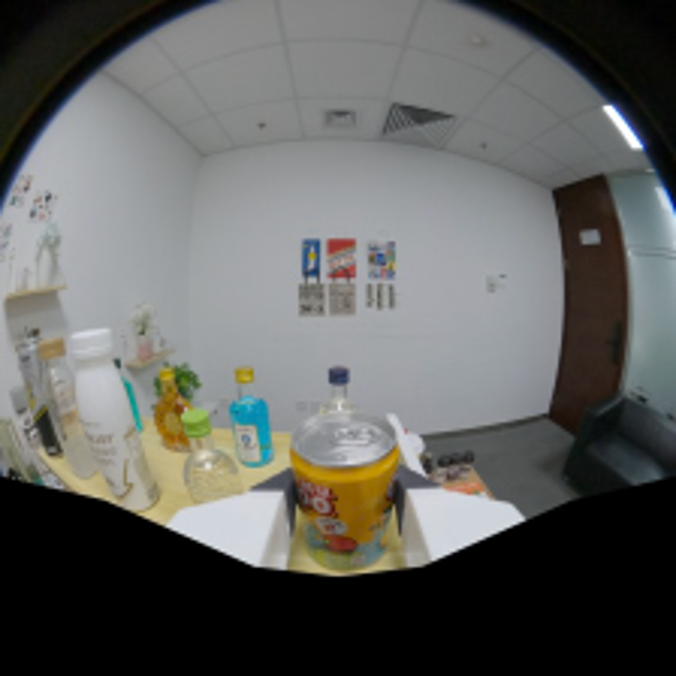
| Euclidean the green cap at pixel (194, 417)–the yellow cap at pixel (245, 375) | 0.10 m. |
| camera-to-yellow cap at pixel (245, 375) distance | 0.23 m. |
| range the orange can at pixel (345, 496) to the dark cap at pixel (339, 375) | 0.14 m. |
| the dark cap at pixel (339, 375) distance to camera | 0.23 m. |
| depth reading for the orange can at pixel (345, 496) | 0.09 m. |
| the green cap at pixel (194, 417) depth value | 0.13 m. |
